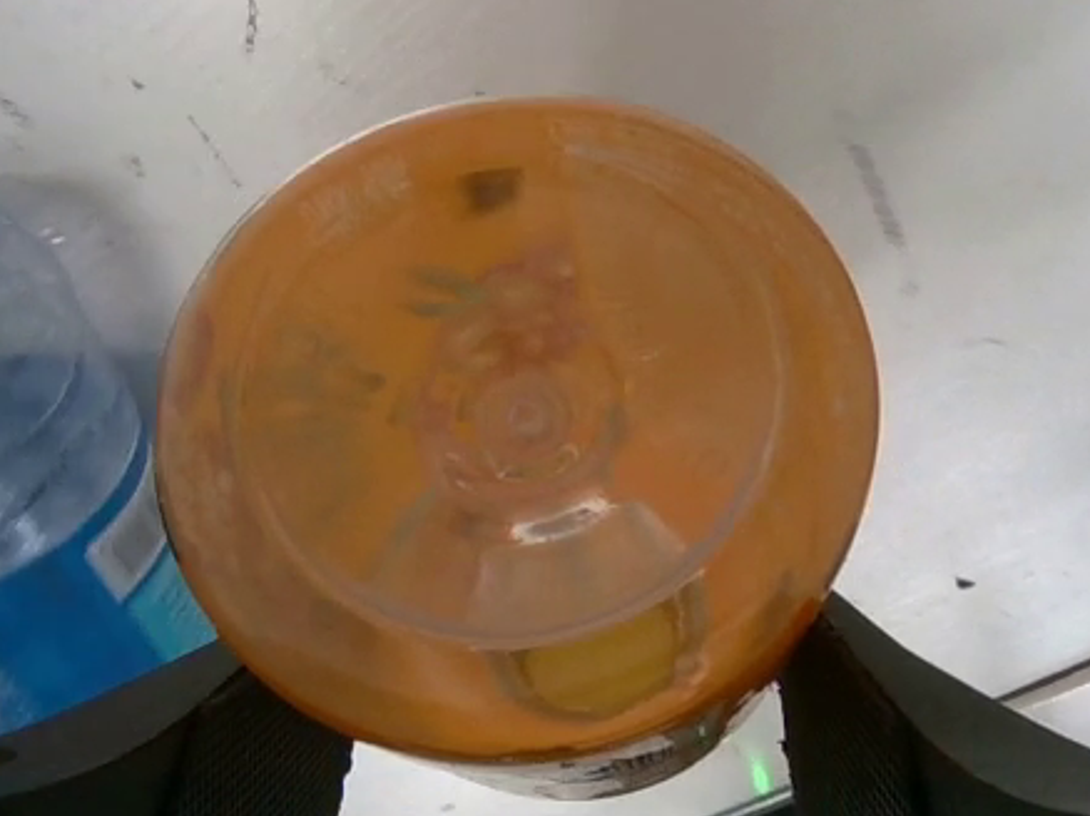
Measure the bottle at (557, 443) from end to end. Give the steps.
Physical size ≈ 7.5 cm
Endpoints: (182, 312), (844, 544)
Size in pixels = sqrt((844 - 182)^2 + (544 - 312)^2) = 701 px
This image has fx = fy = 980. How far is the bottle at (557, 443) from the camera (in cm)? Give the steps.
Distance = focal length * physical size / size in pixels = 980 * 7.5 / 701 = 10.5 cm
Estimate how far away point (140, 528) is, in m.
0.187
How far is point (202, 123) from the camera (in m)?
0.176
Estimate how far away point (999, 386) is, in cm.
25.9
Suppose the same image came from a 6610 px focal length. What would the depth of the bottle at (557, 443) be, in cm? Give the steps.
Distance = focal length * physical size / size in pixels = 6610 * 7.5 / 701 = 70.7 cm
